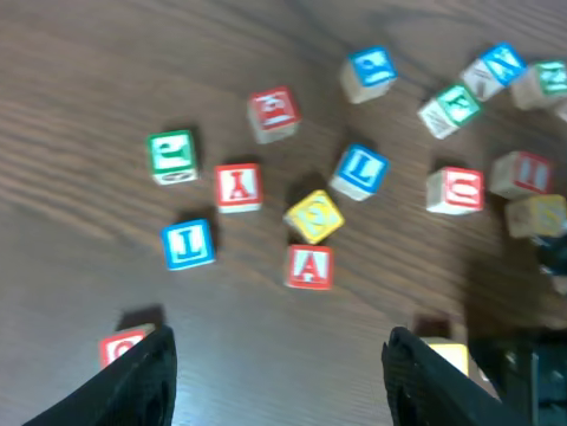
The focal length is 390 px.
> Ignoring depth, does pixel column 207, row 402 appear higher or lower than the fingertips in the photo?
lower
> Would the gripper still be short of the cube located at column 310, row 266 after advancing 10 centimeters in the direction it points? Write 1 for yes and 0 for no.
1
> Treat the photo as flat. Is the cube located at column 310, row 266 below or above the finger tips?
above
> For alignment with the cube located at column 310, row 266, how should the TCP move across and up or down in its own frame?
right by 0.023 meters, then down by 0.082 meters
